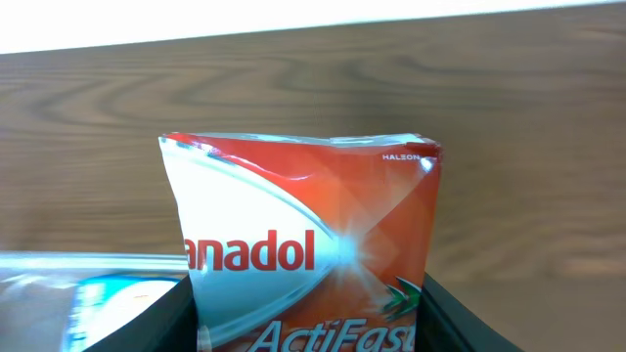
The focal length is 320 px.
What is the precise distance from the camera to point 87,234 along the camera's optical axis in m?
0.359

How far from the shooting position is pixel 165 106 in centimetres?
41.3

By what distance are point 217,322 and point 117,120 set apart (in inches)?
16.65

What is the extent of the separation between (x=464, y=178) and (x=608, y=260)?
15.5cm

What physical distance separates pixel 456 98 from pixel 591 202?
180 millimetres

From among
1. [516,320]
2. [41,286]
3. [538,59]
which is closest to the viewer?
[516,320]

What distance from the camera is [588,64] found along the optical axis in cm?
39.1

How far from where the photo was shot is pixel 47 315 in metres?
0.330

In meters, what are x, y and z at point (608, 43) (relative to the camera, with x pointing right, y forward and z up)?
(0.378, 0.399, 0.166)

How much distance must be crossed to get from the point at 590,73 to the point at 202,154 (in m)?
0.500

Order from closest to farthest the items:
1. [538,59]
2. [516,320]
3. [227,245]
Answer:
[227,245] < [516,320] < [538,59]

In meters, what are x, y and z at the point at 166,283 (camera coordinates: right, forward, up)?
(-0.140, 0.307, -0.106)

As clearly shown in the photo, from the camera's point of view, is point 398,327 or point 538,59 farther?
point 538,59

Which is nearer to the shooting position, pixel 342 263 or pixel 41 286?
pixel 342 263

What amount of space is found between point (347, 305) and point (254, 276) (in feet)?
0.071

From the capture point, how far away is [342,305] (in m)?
0.071

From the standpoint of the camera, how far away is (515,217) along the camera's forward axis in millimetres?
333

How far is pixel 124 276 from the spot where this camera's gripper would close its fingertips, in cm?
29.5

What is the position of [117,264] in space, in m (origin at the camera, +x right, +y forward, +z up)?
(-0.210, 0.344, -0.098)

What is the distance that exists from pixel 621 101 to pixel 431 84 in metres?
0.217

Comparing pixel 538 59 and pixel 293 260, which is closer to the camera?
pixel 293 260

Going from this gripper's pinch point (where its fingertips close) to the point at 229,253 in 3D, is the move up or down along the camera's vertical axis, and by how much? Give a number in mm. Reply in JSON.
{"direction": "up", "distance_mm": 18}

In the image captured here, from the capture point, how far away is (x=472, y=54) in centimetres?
40.8

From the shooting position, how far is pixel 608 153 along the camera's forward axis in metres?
0.350

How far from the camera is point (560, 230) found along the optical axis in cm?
32.6

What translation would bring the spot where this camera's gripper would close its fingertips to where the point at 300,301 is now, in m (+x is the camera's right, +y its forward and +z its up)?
(-0.002, -0.025, 0.007)

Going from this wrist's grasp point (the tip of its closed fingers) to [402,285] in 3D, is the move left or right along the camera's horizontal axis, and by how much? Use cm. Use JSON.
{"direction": "right", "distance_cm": 2.1}
